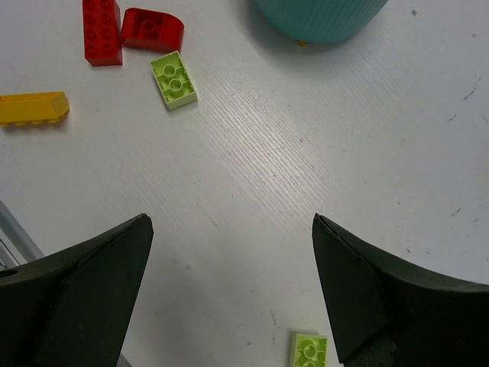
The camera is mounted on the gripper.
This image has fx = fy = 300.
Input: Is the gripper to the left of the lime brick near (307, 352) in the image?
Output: Yes
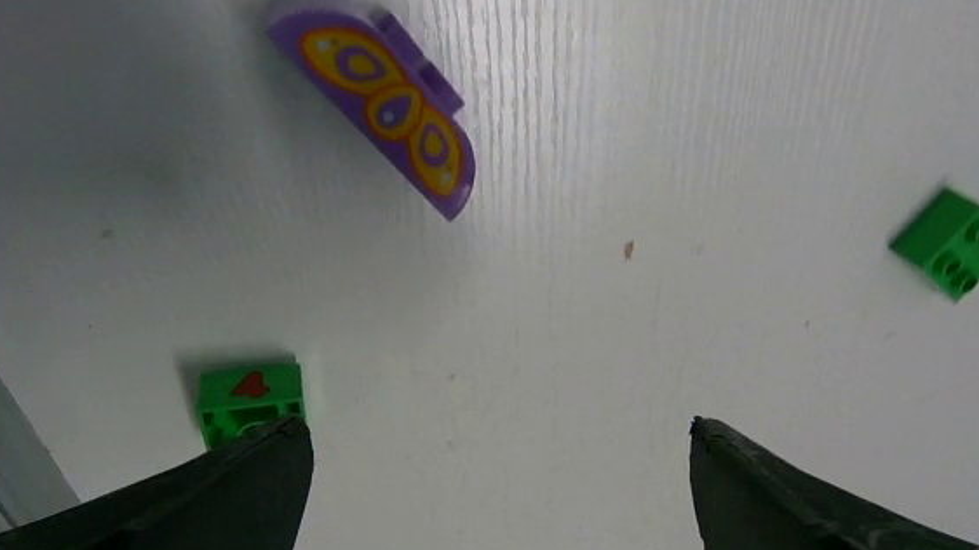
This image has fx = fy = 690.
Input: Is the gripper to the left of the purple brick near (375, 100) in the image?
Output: No
